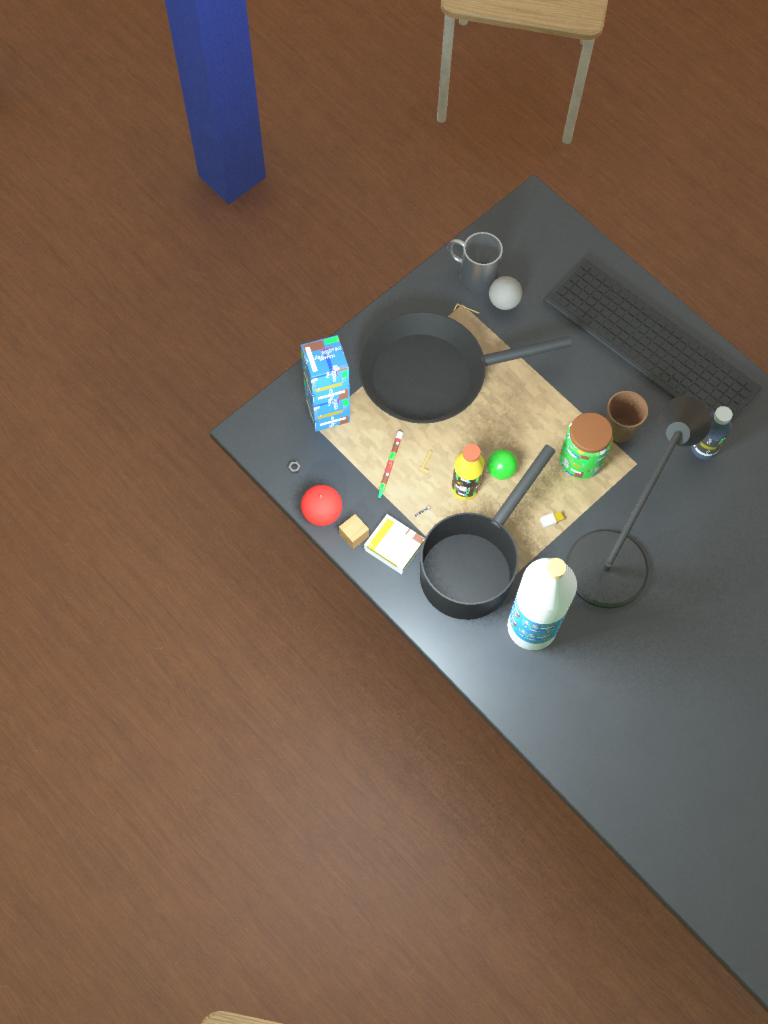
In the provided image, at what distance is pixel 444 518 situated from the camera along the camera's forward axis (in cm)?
226.9

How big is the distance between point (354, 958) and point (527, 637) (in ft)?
3.78

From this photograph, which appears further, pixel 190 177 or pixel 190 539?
pixel 190 177

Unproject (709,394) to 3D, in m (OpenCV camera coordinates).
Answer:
(0.619, -0.223, 2.460)

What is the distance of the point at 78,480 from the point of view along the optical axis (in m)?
3.42

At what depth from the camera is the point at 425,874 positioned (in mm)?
3048

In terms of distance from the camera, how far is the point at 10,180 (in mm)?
3774

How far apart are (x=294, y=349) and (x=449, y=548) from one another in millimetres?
1383

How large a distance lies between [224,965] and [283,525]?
1090 millimetres

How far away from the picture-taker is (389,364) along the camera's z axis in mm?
2487

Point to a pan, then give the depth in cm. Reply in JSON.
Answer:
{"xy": [431, 366], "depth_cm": 248.6}

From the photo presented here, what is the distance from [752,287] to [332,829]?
6.270ft

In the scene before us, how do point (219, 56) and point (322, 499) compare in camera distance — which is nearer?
point (322, 499)

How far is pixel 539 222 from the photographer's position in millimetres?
2619

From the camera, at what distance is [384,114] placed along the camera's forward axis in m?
3.88

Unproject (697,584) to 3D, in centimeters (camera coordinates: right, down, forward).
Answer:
(56.5, 13.1, 233.0)

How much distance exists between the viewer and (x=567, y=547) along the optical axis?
2354 millimetres

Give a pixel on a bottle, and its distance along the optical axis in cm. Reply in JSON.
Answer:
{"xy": [715, 434], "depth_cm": 233.1}

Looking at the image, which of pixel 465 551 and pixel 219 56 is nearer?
pixel 465 551
